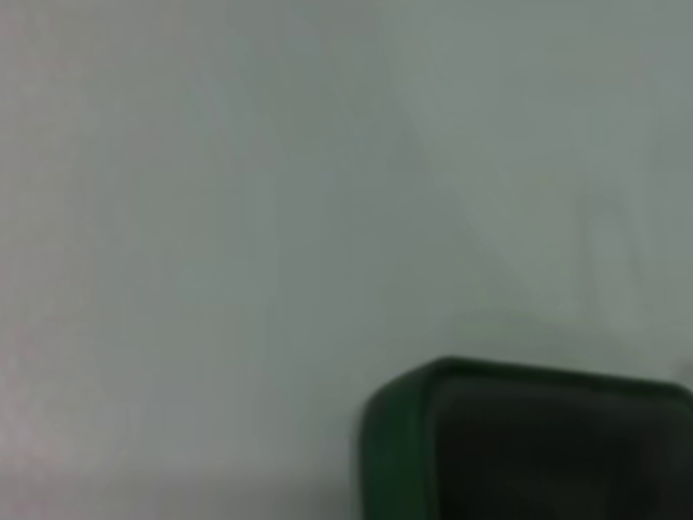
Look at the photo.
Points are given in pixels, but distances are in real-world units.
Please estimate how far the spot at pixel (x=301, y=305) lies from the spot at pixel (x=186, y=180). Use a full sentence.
The vector from the spot at pixel (x=301, y=305) to the spot at pixel (x=186, y=180) has a length of 0.025 m.

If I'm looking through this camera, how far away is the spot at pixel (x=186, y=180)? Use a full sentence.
The camera is separated from the spot at pixel (x=186, y=180) by 0.190 m.

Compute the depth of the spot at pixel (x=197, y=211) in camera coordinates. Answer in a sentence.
The camera's distance to the spot at pixel (x=197, y=211) comes out to 0.190 m.

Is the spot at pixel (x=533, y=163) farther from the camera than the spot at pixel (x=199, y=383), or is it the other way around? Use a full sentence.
Depth comparison of the spot at pixel (x=533, y=163) and the spot at pixel (x=199, y=383): the farther is the spot at pixel (x=533, y=163).

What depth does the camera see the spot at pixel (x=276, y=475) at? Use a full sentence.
The camera sees the spot at pixel (x=276, y=475) at a depth of 0.181 m.

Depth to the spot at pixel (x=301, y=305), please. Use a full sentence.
Relative to the camera, the spot at pixel (x=301, y=305) sits at a depth of 0.193 m.

